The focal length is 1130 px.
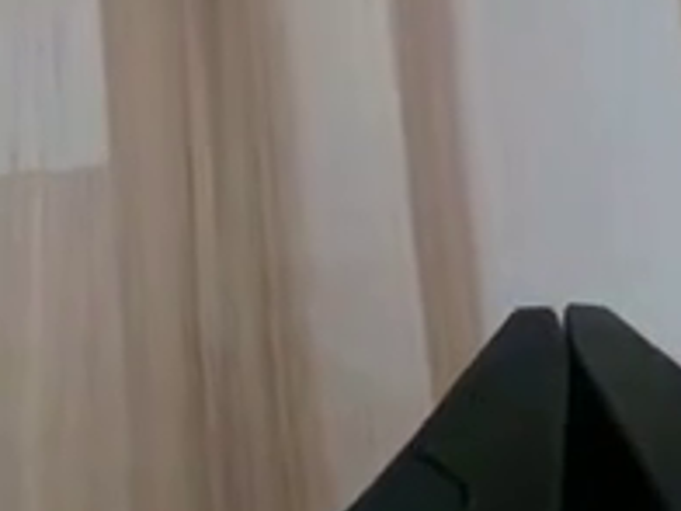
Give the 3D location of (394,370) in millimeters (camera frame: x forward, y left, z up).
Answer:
(164, -8, -16)

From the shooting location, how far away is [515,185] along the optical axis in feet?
0.54

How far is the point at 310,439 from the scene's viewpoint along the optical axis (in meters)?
0.16

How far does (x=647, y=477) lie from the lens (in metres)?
0.07

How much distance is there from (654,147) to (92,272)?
3.32 inches

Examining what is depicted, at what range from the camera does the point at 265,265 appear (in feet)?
0.55

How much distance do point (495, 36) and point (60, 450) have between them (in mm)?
87

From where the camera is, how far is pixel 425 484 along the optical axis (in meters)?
0.07

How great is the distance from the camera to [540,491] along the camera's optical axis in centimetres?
7.1

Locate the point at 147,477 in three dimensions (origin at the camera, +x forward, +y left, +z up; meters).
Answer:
(0.166, 0.027, -0.031)

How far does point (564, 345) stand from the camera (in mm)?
95

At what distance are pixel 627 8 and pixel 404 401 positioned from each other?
0.07 meters

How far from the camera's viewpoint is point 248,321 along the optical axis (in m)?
0.17

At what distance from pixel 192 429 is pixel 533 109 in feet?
0.22

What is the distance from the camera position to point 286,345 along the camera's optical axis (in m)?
0.17

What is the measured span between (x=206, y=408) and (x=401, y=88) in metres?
0.05

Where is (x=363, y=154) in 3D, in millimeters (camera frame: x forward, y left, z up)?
(168, -4, 15)
